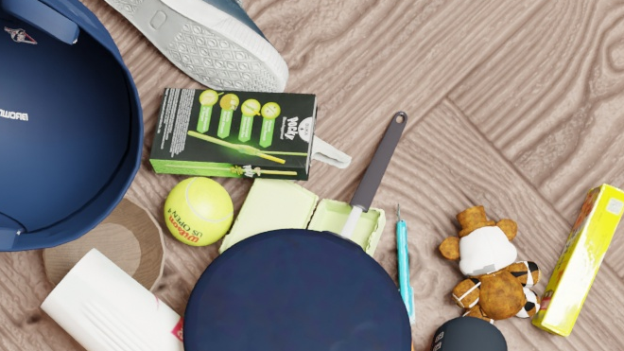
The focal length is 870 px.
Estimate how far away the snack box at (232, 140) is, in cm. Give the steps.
Edges: (154, 130), (315, 137)
Real size across the view ~ 15.3 cm
Apparent size = sqrt((315 - 154)**2 + (137 - 130)**2) = 161 px
Depth = focal length * real size / apparent size = 870 * 15.3 / 161 = 82.7 cm
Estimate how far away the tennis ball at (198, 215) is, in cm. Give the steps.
Edges: (163, 211), (234, 211)
Real size across the view ~ 6.7 cm
Apparent size = 234 - 163 = 71 px
Depth = focal length * real size / apparent size = 870 * 6.7 / 71 = 82.1 cm
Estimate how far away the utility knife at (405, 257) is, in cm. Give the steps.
Edges: (399, 206), (410, 322)
Real size across the view ~ 11.3 cm
Apparent size = sqrt((410 - 399)**2 + (322 - 206)**2) = 117 px
Depth = focal length * real size / apparent size = 870 * 11.3 / 117 = 84.0 cm
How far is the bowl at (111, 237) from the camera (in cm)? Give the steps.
Edges: (42, 251), (163, 251)
Real size across the view ~ 11.8 cm
Apparent size = 163 - 42 = 121 px
Depth = focal length * real size / apparent size = 870 * 11.8 / 121 = 84.8 cm
